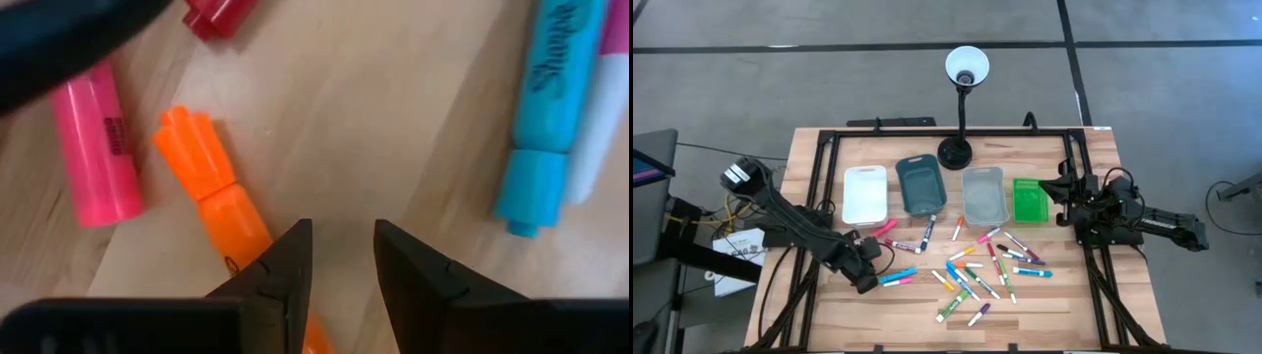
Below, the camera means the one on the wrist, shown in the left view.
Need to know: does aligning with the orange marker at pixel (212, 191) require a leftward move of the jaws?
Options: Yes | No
Yes
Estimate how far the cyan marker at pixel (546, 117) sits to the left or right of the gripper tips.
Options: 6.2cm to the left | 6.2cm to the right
6.2cm to the right
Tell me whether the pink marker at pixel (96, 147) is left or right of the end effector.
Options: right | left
left
